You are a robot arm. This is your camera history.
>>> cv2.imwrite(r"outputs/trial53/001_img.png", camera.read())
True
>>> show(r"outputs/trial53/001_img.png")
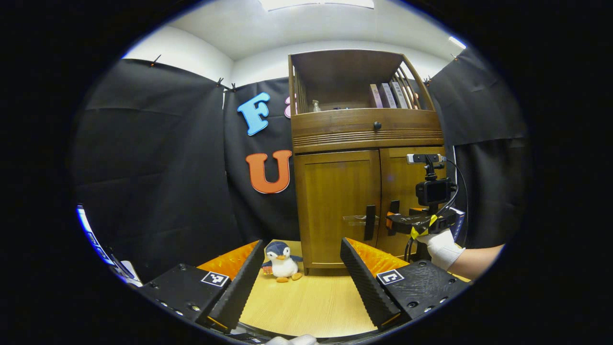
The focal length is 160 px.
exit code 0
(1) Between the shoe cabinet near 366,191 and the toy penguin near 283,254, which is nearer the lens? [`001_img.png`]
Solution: the shoe cabinet
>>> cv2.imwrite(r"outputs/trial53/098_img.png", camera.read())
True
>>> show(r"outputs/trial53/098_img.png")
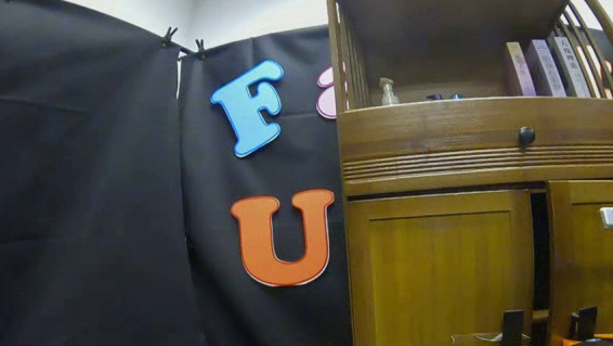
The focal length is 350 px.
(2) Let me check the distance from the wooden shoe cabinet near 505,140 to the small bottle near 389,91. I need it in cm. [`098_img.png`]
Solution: approx. 42.7 cm
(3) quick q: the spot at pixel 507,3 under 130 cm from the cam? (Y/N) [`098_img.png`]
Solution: Y
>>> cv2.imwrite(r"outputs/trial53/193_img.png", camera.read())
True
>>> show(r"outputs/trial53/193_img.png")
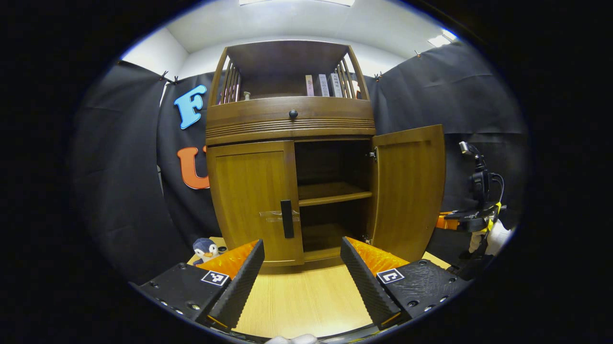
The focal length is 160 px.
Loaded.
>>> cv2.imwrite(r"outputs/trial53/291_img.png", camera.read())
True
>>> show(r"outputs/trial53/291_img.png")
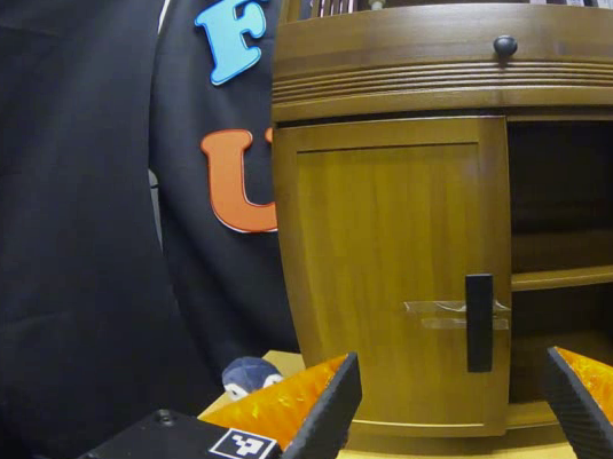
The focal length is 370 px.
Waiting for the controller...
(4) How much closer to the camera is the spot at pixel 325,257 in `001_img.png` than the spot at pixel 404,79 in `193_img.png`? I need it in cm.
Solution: 25.6 cm
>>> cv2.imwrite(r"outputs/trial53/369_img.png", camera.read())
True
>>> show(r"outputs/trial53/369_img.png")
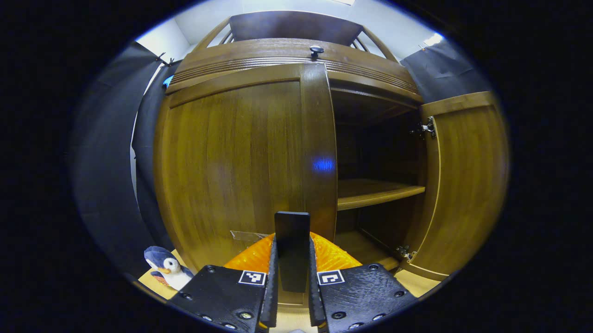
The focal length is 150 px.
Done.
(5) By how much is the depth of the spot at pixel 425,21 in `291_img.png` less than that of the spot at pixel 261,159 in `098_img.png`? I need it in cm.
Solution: 71.1 cm
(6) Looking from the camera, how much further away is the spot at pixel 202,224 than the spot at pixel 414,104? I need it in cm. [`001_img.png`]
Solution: approx. 23.3 cm
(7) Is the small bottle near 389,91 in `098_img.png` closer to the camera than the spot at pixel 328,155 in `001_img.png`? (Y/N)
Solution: N
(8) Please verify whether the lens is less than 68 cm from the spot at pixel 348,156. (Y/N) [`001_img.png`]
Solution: Y
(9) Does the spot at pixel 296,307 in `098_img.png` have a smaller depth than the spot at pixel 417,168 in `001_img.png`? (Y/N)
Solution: N
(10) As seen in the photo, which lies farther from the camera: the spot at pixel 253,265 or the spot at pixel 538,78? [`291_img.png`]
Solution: the spot at pixel 253,265
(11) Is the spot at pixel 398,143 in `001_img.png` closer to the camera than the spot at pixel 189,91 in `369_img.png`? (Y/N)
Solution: N
